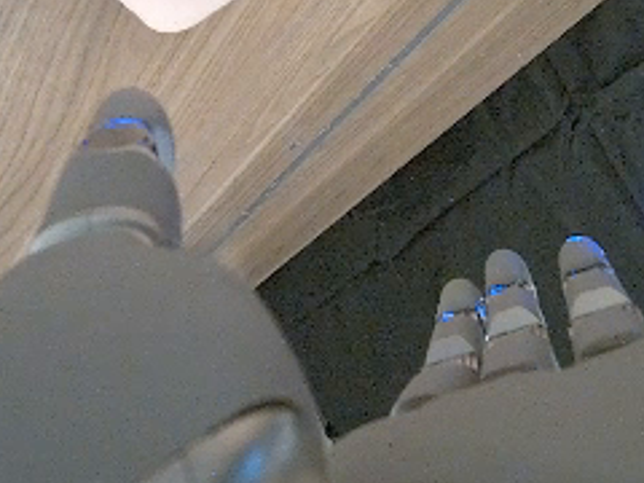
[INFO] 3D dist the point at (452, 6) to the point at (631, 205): 42 centimetres
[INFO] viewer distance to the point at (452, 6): 50 centimetres
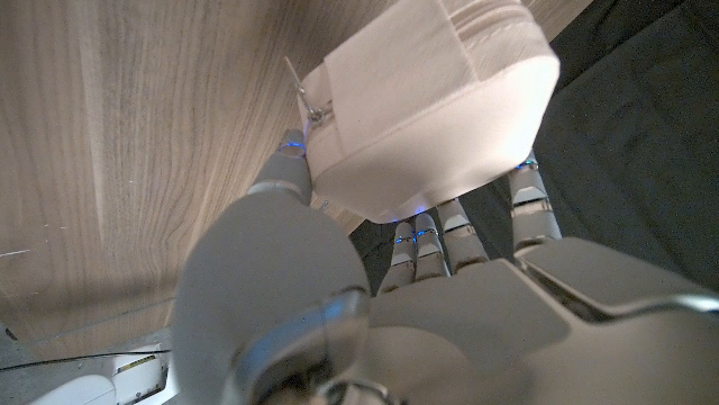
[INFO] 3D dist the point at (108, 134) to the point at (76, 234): 17 centimetres
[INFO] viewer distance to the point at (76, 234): 32 centimetres
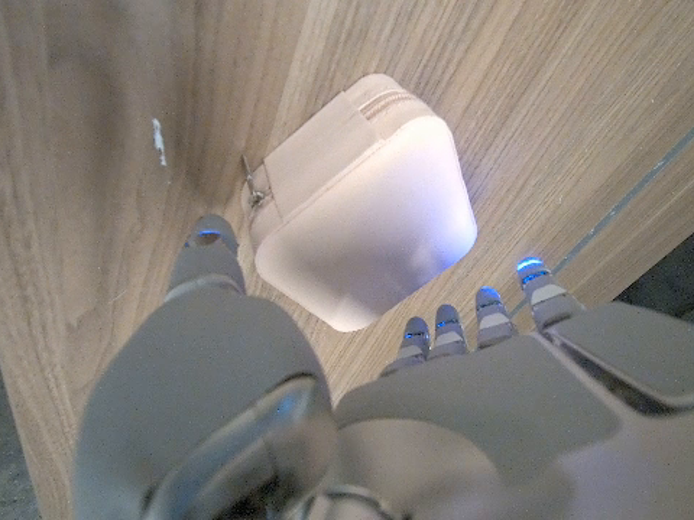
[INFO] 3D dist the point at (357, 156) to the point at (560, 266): 35 centimetres
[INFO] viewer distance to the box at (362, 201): 14 centimetres
